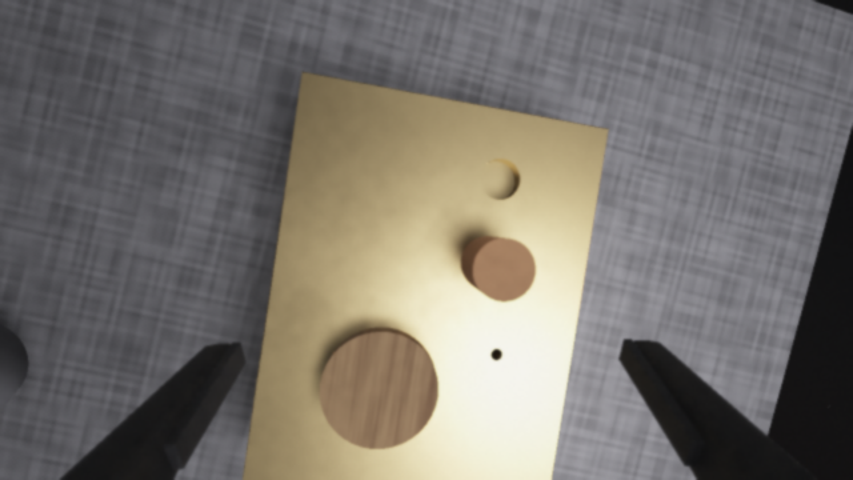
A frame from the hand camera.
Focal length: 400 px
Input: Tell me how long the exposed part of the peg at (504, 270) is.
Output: 24 mm
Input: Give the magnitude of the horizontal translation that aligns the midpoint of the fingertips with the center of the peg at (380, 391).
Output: 31 mm
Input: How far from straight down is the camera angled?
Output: 5°
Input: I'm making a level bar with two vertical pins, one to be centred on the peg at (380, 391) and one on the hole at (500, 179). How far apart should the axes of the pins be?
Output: 91 mm
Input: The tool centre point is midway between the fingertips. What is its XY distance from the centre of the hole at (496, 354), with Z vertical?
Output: 35 mm
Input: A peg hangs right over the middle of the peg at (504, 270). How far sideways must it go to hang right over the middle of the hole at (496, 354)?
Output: 36 mm
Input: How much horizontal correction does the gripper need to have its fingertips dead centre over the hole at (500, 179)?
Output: 60 mm
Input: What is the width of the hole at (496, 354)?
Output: 5 mm
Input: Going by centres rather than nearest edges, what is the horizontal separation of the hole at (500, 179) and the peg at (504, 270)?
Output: 33 mm
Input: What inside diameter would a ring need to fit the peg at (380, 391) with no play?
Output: 44 mm
